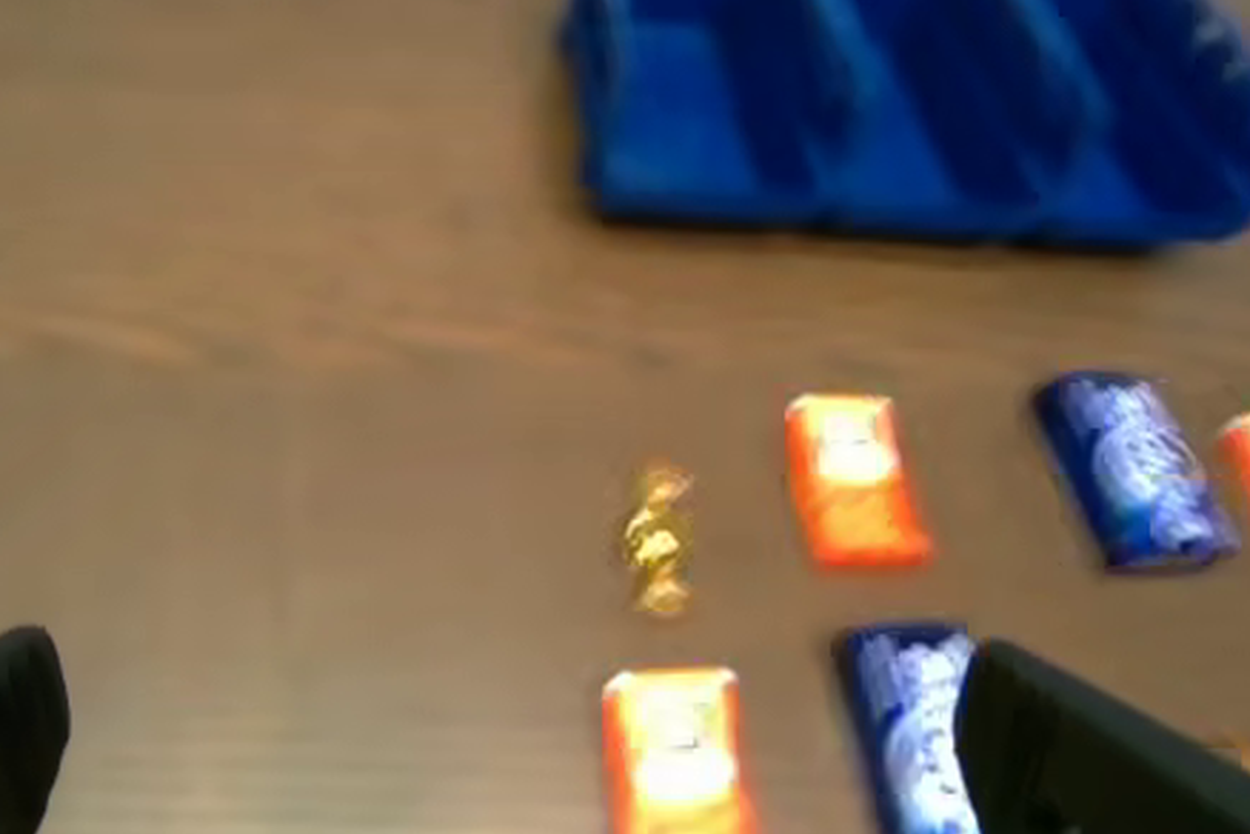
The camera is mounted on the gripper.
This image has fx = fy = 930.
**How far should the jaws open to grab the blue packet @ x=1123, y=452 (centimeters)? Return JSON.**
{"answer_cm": 4.3}

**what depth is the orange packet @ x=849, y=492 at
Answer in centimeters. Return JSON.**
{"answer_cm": 33.5}

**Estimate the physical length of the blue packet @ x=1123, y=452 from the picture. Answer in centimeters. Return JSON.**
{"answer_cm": 7.6}

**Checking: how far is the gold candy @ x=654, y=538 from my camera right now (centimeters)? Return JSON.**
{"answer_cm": 31.8}

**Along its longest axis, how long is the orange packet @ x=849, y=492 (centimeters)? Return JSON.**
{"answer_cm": 6.7}

